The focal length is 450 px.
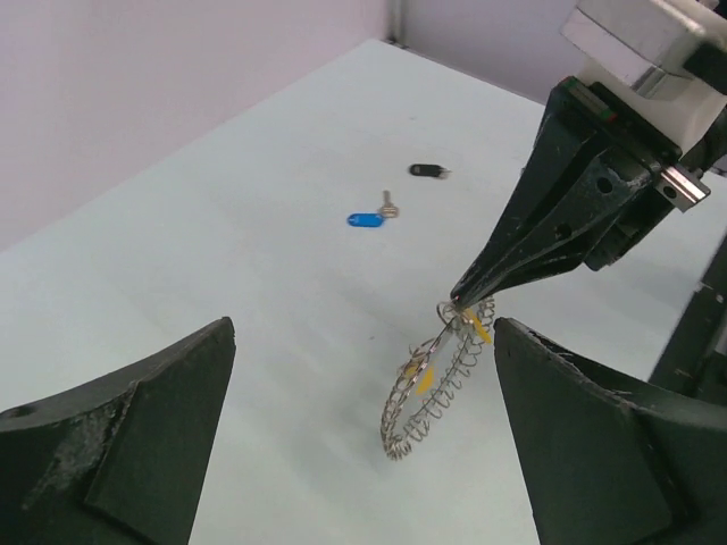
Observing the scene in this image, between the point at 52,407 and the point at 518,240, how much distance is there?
8.36 inches

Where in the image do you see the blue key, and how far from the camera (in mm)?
(364, 218), 591 mm

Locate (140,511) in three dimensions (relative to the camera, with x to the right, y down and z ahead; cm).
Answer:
(-4.6, 4.7, 8.8)

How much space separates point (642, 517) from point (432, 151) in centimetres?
64.9

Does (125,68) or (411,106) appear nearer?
(125,68)

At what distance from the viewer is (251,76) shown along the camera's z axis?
2.381 ft

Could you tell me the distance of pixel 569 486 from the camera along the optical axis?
0.311ft

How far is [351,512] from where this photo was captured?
37.9 cm

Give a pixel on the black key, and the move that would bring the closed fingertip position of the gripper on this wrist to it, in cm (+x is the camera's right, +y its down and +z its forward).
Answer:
[426, 170], offset (8.8, -17.0, 49.5)

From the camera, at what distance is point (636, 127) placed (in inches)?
7.34

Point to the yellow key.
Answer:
(482,330)

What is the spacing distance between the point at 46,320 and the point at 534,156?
543 millimetres

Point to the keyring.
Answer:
(426, 397)

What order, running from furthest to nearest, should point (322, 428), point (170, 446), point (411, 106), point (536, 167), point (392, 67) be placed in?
point (392, 67) → point (411, 106) → point (322, 428) → point (536, 167) → point (170, 446)

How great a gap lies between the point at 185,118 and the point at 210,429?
660mm

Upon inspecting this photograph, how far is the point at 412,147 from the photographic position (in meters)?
0.685

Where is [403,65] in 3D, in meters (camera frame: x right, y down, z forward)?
(0.068, -0.396, 0.831)

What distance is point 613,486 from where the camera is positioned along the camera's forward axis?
0.078m

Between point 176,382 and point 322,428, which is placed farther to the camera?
point 322,428

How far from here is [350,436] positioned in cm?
41.9

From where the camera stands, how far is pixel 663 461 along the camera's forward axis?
0.065 metres
